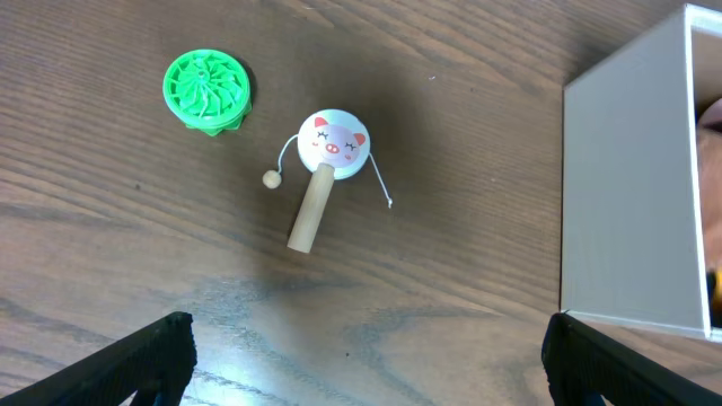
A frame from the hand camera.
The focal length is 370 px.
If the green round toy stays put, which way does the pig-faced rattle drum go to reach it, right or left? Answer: Left
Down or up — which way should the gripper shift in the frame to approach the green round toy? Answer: Up
